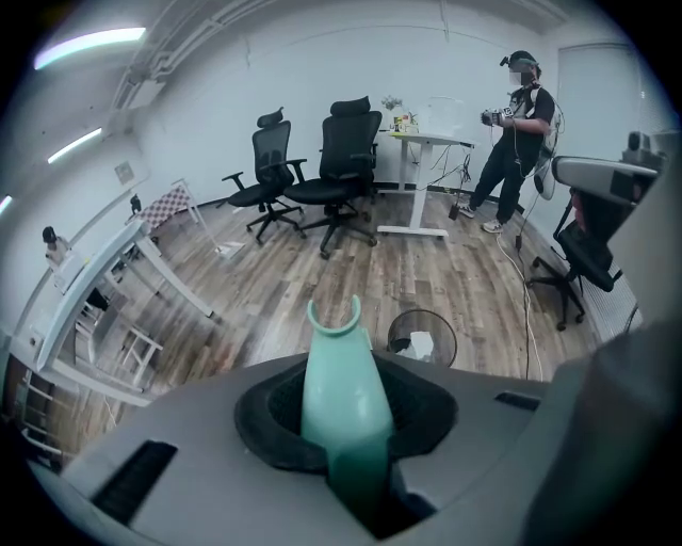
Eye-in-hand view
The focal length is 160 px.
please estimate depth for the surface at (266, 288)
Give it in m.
Around 1.065 metres.
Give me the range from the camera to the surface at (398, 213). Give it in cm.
Looks like 157.8 centimetres.
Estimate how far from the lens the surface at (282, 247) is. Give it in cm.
Around 136.7 centimetres.
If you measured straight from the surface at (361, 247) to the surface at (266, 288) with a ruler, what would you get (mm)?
~769 millimetres
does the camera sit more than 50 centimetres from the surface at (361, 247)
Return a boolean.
True
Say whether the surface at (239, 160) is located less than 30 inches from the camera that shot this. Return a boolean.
False
